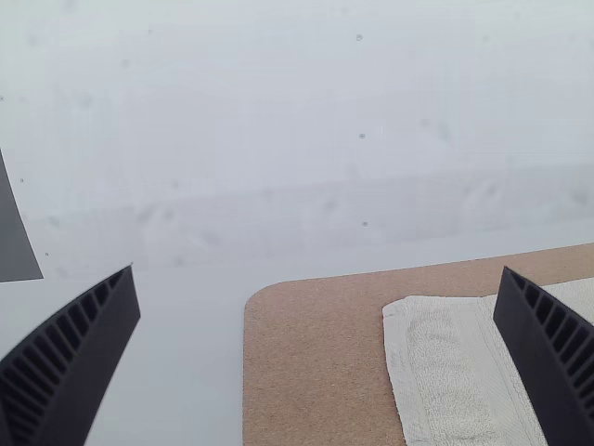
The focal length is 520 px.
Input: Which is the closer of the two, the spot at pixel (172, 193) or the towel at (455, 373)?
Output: That would be the towel at (455, 373).
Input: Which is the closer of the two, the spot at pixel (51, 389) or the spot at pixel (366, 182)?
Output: That would be the spot at pixel (51, 389).
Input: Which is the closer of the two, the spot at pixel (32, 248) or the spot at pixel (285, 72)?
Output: That would be the spot at pixel (285, 72).
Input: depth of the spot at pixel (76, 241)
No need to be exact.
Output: Somewhere near 0.79 metres.
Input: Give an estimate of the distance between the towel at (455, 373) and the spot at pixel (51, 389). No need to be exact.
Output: ~0.32 metres
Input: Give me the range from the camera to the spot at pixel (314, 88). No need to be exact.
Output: The camera is 0.70 metres from the spot at pixel (314, 88).
